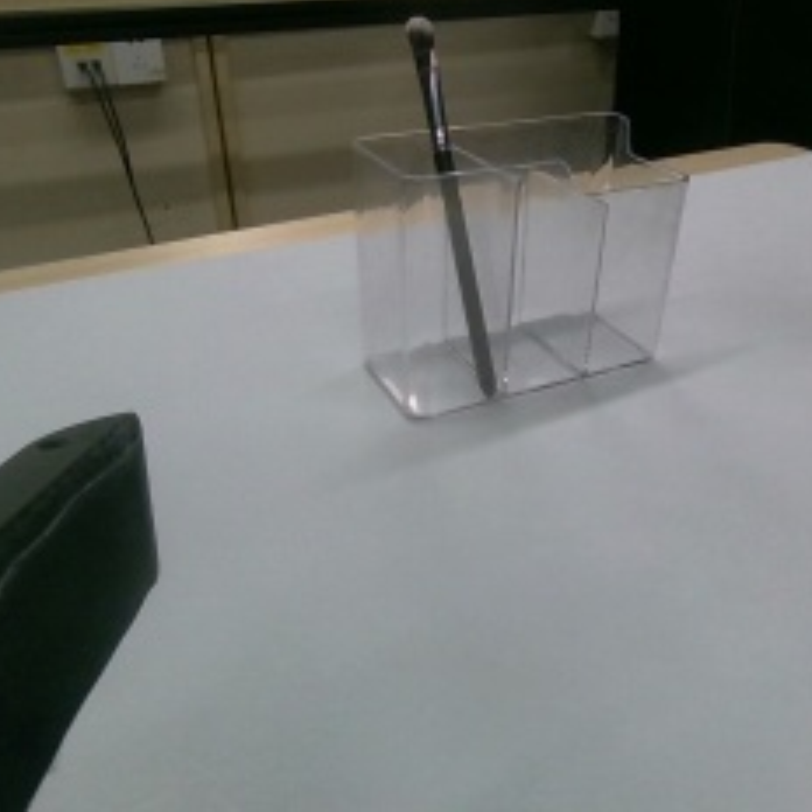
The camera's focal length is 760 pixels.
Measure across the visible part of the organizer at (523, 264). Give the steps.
True size ≈ 11.4 cm
Edge pixels: (513, 124), (533, 386)
Apparent size = √((533 - 513)² + (386 - 124)²) = 263 px
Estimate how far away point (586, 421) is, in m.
0.31
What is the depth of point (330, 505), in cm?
26.5
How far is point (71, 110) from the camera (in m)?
1.31
